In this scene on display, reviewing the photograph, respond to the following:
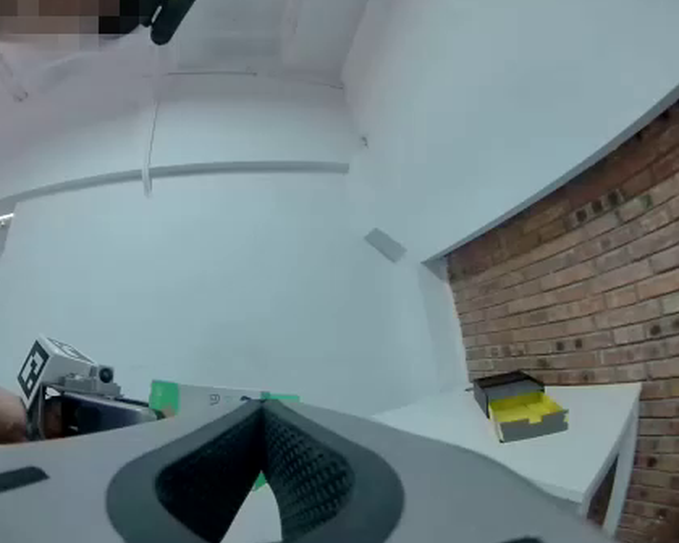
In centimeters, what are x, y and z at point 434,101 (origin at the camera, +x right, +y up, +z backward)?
(51.8, 84.5, -112.4)

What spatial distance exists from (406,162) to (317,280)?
857mm

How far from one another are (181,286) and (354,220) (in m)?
1.071

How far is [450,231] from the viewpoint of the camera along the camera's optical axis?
3.868 ft

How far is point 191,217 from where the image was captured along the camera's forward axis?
115.3 centimetres

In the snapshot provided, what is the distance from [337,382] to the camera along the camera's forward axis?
114.9 cm

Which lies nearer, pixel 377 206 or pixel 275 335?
pixel 275 335

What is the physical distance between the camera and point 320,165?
154.4 centimetres

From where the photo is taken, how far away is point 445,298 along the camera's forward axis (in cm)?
135.5

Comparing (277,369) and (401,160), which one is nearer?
(277,369)

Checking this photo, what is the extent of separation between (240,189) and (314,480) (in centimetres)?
148.0

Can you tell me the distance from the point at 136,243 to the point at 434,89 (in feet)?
5.717

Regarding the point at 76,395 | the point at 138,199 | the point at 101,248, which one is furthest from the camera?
the point at 138,199

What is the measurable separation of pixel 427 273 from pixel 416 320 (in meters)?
0.261

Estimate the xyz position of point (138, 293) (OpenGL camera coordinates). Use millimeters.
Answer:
(-974, -101, -920)

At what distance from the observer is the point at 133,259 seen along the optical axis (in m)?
0.959

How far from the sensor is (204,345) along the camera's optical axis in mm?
972

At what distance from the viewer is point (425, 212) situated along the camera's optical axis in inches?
51.61

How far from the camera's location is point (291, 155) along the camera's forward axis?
4.823ft

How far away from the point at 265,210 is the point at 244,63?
1.516m

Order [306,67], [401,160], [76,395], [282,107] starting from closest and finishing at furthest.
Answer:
1. [76,395]
2. [401,160]
3. [282,107]
4. [306,67]

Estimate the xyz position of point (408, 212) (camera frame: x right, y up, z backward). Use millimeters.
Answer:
(403, 338, -1436)
